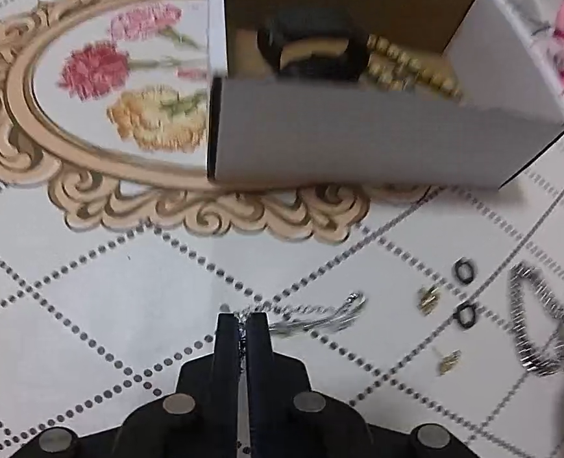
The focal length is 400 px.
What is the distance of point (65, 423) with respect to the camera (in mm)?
131

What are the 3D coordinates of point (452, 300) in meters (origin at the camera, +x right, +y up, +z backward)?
(0.087, -0.036, -0.188)

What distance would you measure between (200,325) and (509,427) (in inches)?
6.65

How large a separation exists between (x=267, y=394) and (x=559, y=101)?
7.83 inches

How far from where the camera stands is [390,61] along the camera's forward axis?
241 mm

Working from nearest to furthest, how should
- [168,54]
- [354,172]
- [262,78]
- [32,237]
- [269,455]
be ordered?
[269,455] < [262,78] < [32,237] < [354,172] < [168,54]

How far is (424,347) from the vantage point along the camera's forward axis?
6.90 inches

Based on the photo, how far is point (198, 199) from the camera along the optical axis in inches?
7.15

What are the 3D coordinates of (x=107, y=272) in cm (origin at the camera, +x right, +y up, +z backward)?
(-7.5, -1.9, -16.0)

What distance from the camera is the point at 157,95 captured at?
0.200 m

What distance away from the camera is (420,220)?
0.663 ft

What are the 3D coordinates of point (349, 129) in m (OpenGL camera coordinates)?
(0.028, 0.040, -0.157)

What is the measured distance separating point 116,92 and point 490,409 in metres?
0.261

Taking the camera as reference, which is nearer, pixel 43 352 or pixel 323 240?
pixel 43 352

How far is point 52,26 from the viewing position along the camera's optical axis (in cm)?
20.9

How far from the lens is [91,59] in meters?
0.203

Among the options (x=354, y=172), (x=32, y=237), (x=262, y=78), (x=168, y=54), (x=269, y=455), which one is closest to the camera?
(x=269, y=455)

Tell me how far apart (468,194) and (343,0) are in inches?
5.50

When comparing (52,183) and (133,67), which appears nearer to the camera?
(52,183)

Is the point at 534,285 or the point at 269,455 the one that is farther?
the point at 534,285

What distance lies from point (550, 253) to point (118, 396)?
0.255m

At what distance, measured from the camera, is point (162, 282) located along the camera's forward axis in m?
0.164
